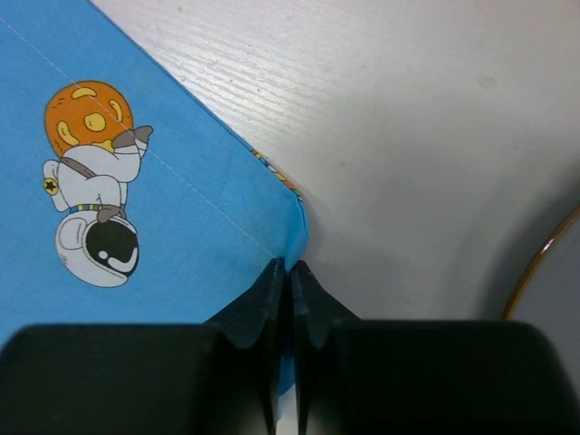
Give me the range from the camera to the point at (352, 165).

140mm

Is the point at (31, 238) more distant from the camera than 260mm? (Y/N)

N

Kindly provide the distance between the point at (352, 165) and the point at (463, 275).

65mm

